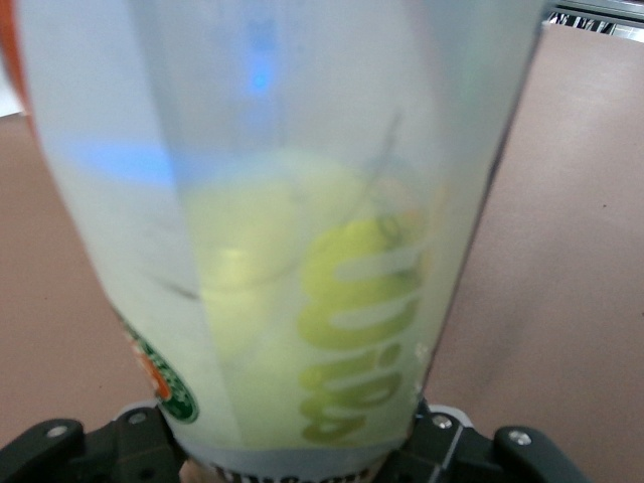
**Question:** Which way, up or down in the wrist camera picture, should the jaws move so they point straight at the ball @ (291, 302)? Use a full sentence.
**Answer:** In the camera picture, the vertical way to aim at the ball @ (291, 302) is up.

